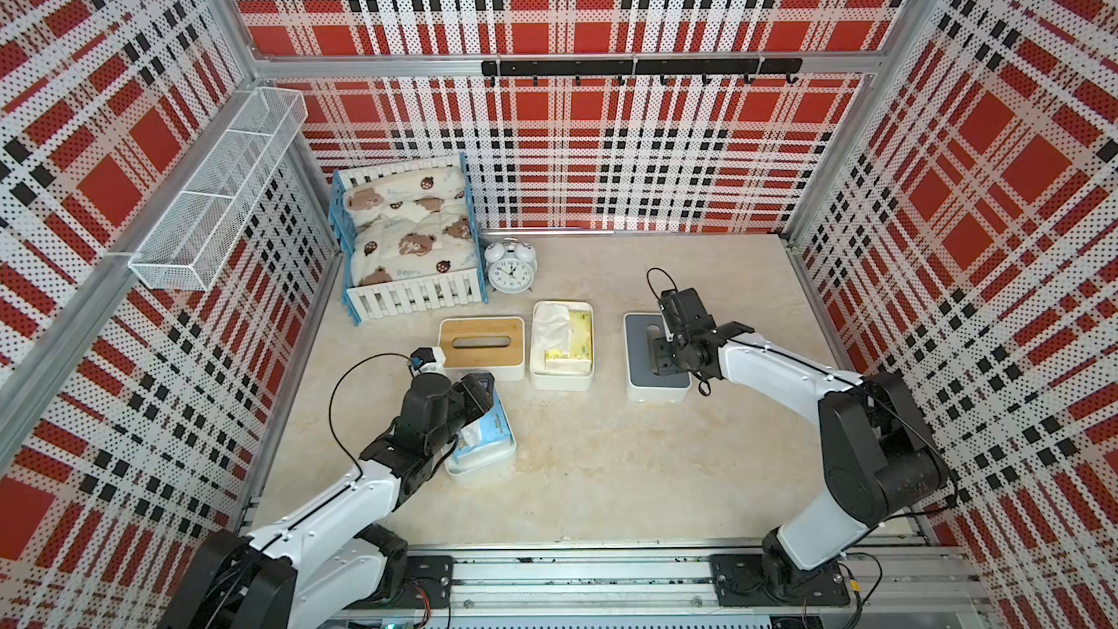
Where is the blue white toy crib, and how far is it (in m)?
(408, 240), 1.091 m
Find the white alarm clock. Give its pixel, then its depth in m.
(512, 264), 1.061 m
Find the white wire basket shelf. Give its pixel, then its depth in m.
(193, 240), 0.709 m
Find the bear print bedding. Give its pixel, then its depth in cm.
(406, 226), 113.3 cm
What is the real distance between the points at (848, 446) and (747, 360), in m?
0.165
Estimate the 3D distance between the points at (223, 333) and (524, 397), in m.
0.552
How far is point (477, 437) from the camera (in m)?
0.838
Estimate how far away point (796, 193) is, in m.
1.186
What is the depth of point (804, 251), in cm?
124.4
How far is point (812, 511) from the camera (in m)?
0.578
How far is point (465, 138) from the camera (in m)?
1.085
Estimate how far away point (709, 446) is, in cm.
89.6
